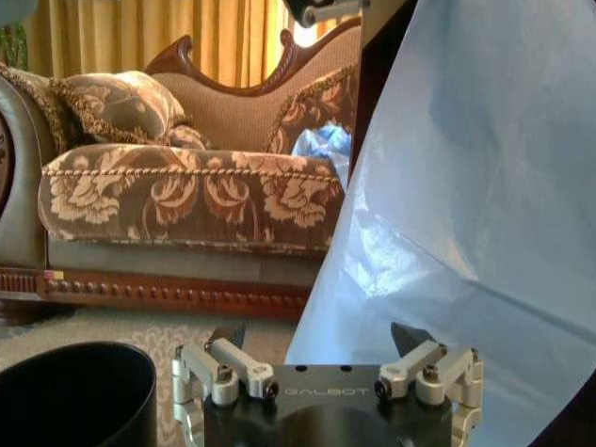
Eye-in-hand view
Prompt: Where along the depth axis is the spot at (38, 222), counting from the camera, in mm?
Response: It's about 936mm away.

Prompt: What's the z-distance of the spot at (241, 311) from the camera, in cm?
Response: That's 101.0cm.

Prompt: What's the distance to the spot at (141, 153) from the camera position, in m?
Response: 0.913m, roughly.

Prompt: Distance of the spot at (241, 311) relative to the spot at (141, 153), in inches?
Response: Straight line: 18.7in.

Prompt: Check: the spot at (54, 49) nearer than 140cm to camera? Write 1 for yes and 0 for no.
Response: 0

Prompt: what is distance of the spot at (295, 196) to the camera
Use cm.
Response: Around 91.3cm.

